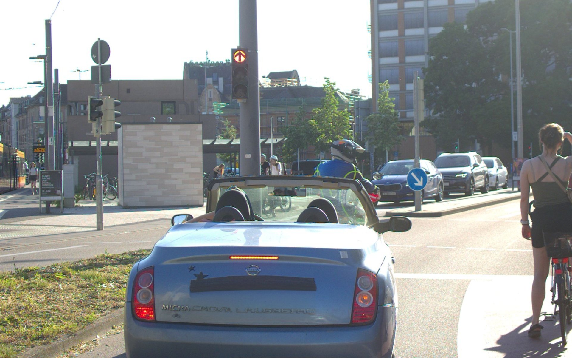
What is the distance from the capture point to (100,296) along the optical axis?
10.4 metres

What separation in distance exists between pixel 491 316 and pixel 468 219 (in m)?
14.8

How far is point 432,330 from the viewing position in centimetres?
930

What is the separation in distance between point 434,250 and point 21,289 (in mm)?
8313

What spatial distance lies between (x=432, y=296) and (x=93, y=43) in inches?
595

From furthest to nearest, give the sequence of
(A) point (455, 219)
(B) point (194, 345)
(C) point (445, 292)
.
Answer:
(A) point (455, 219)
(C) point (445, 292)
(B) point (194, 345)

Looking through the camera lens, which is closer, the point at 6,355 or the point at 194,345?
the point at 194,345

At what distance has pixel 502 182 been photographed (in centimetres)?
4424

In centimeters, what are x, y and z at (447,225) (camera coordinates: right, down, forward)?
(370, 113, 2305)

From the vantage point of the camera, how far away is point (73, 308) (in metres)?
9.69

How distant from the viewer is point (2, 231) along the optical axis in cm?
2402

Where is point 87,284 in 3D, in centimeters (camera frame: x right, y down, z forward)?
(-217, 119, 1127)

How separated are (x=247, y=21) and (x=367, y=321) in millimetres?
11189

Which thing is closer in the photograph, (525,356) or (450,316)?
(525,356)

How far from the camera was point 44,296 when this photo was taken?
34.3ft

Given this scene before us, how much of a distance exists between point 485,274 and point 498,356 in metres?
5.64

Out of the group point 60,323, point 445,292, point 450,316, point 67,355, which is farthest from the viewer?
point 445,292

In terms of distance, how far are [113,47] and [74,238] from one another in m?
5.18

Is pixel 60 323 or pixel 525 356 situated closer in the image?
pixel 525 356

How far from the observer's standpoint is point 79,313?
369 inches

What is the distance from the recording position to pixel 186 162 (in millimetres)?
34751

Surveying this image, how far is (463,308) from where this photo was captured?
422 inches

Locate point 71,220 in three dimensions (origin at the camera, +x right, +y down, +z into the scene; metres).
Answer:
(-5.64, 1.18, 27.10)
